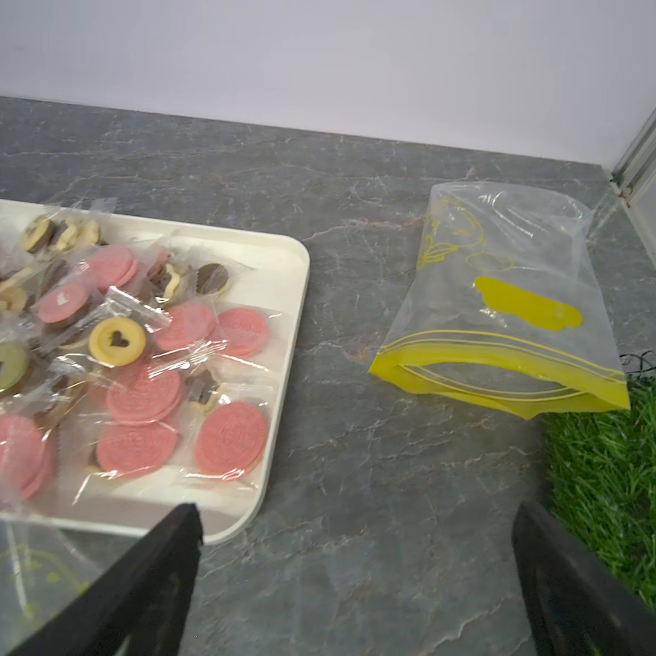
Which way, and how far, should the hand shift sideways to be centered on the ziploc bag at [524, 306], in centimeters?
11.8 cm to the right to line up with the ziploc bag at [524, 306].

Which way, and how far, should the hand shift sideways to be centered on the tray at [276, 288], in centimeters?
6.9 cm to the left to line up with the tray at [276, 288].

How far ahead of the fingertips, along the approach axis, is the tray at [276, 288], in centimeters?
Still 23.3 cm.

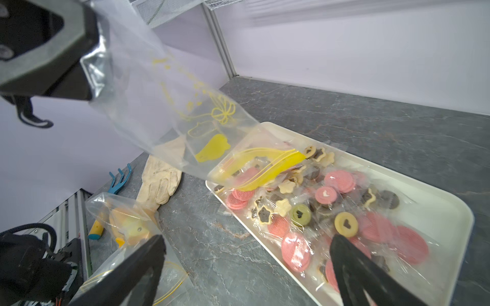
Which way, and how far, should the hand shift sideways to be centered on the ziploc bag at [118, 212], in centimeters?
24.8 cm to the left to line up with the ziploc bag at [118, 212].

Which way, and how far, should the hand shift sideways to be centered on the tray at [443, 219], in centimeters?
27.3 cm to the right to line up with the tray at [443, 219].

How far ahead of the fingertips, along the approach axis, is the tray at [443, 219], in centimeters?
Still 11.2 cm.

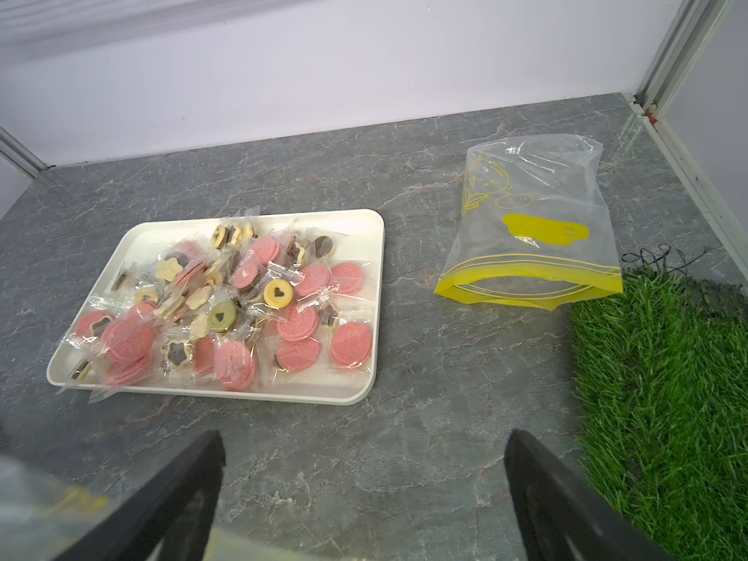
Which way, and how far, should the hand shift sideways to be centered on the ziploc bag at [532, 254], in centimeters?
15.3 cm to the right to line up with the ziploc bag at [532, 254].

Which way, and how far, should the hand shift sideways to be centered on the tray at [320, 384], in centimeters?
4.4 cm to the left to line up with the tray at [320, 384].

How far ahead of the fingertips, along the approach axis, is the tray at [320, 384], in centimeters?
Still 17.5 cm.

